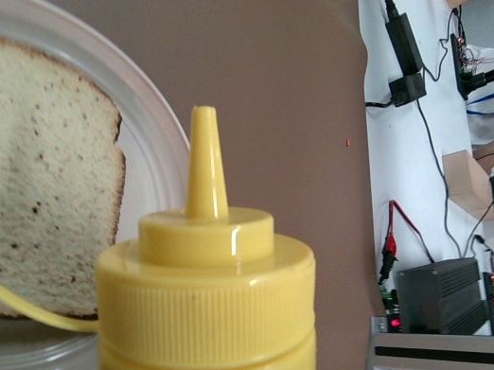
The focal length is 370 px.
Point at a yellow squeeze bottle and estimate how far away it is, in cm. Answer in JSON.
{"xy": [205, 311], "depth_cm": 7.5}
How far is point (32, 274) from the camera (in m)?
0.170
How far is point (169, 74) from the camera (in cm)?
27.3
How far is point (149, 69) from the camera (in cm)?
25.9
